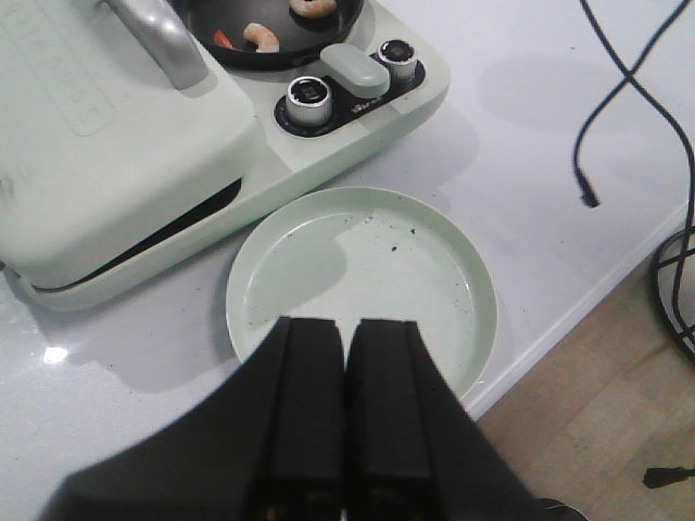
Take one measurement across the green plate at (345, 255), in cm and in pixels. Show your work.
Actual span ≈ 18.4 cm
Opposite edges: (235, 262), (495, 305)
Apparent span = √((495 - 235)² + (305 - 262)²) = 264 px
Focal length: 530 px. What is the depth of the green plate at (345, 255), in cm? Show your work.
Depth = focal length · actual span / apparent span = 530 · 18.4 / 264 = 36.9 cm
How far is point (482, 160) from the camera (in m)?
0.469
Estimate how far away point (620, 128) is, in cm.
50.0
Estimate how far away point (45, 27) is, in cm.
35.3
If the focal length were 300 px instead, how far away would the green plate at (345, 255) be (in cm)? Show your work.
Depth = focal length · actual span / apparent span = 300 · 18.4 / 264 = 20.9 cm
